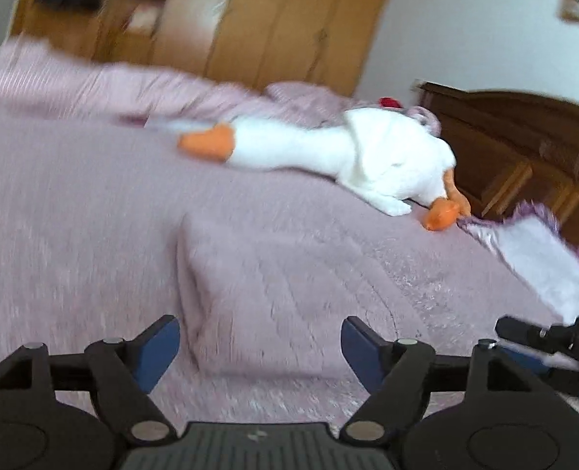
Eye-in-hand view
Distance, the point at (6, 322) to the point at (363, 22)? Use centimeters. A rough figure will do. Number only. 315
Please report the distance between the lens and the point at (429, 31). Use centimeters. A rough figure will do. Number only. 213
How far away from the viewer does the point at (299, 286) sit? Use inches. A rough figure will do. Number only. 14
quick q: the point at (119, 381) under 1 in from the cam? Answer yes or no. no
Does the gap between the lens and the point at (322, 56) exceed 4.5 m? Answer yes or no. no
